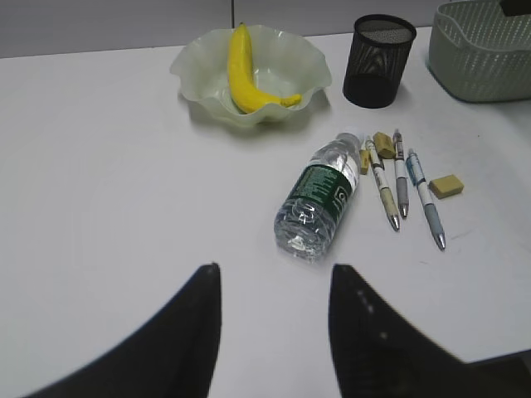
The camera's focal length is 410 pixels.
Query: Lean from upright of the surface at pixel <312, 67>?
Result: 38°
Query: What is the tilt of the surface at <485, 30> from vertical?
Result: 11°
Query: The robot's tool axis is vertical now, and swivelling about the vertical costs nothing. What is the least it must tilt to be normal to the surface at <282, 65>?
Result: 56°
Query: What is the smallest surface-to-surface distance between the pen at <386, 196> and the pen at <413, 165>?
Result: 3.0 cm
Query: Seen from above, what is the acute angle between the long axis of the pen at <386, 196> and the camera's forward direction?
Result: 5°
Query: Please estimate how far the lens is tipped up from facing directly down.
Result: 41°
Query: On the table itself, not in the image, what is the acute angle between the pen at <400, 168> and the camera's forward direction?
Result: 8°
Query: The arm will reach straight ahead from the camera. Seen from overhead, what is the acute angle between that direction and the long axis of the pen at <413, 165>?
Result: 2°
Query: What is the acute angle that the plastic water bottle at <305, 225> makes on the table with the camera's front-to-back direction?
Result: 26°
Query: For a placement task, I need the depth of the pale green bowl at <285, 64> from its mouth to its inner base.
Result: 5.2 cm
